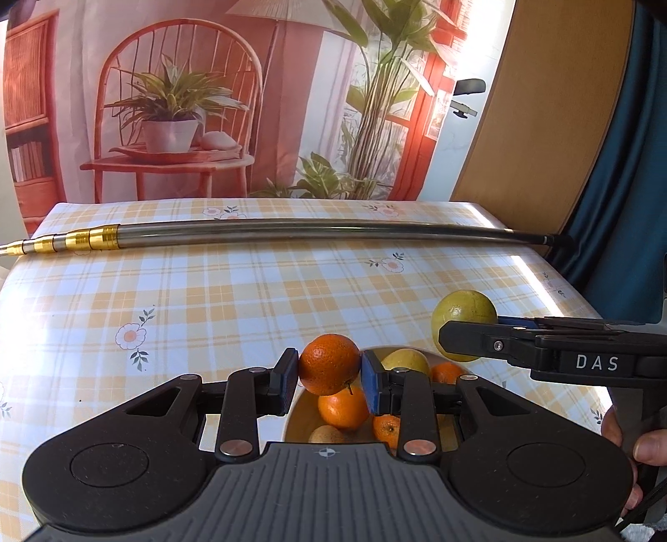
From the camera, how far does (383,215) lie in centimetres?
52.1

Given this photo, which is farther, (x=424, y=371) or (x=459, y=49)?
(x=459, y=49)

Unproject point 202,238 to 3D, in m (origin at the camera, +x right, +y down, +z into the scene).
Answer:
(-0.150, -0.052, 0.354)

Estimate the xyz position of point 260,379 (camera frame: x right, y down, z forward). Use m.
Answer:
(-0.023, 0.034, 0.104)

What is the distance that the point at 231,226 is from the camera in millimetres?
363

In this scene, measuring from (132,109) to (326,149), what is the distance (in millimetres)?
504

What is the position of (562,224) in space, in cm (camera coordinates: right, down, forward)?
(60.3, -14.4, 61.8)

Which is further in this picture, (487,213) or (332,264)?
(487,213)

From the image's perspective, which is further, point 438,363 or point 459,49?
point 459,49

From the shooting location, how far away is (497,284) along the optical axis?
1.398 feet

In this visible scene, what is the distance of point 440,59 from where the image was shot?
625 mm

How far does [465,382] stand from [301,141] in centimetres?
75.3

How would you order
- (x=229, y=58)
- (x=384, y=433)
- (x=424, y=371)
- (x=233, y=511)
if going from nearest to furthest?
(x=233, y=511) → (x=384, y=433) → (x=424, y=371) → (x=229, y=58)

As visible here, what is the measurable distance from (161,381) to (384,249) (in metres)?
0.327

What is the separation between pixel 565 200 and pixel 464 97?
20.76 inches

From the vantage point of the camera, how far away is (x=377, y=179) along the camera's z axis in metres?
0.832

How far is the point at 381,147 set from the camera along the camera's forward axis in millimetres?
773

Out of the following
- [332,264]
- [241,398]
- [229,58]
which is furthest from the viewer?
[229,58]

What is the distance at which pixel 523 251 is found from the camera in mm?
541

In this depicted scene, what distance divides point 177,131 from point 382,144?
0.525 m

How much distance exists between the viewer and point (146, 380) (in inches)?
8.44

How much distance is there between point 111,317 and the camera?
9.80 inches

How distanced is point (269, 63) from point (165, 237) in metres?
0.499
